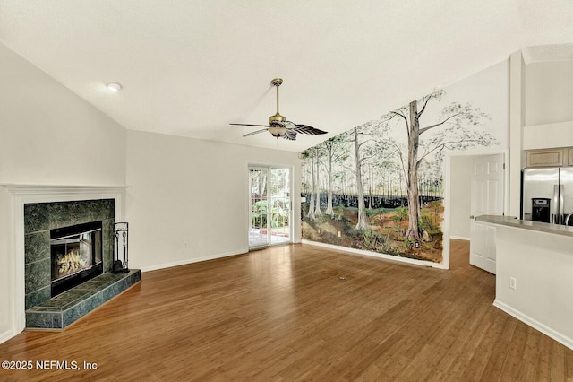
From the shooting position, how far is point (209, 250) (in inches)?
217

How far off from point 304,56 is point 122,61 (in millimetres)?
2077

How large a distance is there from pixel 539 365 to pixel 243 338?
101 inches

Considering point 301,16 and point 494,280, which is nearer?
point 301,16

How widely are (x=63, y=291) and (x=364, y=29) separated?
4.81 metres

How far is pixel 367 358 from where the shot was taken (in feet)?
7.43

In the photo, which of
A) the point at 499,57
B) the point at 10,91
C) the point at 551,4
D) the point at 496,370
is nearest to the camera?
the point at 496,370

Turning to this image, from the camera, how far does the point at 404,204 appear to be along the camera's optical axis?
17.9ft

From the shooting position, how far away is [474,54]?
390 cm

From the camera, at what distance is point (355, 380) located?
6.54 ft

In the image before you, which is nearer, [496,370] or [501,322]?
[496,370]

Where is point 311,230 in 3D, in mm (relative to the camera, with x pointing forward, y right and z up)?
(7246, 684, -1082)

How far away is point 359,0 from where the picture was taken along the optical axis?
8.52ft

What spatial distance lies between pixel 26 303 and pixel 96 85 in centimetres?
256

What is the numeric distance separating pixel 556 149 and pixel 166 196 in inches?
254

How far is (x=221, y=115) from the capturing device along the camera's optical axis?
447 cm

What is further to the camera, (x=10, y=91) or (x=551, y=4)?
(x=551, y=4)

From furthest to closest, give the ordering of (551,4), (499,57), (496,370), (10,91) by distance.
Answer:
1. (499,57)
2. (551,4)
3. (10,91)
4. (496,370)

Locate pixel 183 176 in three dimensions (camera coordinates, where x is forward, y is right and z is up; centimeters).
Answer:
(512, -203, 29)

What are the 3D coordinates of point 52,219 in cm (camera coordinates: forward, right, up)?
(306, -275, -33)

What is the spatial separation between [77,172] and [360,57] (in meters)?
4.05

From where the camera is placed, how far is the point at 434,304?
338 cm

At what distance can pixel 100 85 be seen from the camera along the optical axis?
323 centimetres
